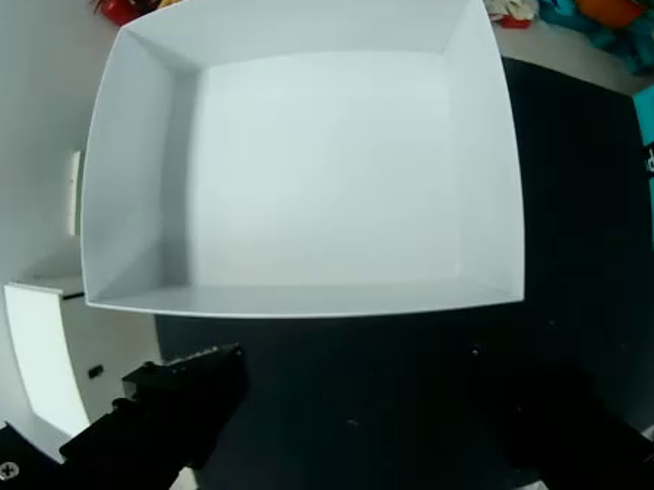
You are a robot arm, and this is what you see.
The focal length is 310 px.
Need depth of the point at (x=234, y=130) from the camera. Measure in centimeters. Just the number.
35.0

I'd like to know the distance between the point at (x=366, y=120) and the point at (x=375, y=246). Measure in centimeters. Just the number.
14.6

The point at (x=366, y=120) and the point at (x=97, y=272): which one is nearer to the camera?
point at (x=97, y=272)

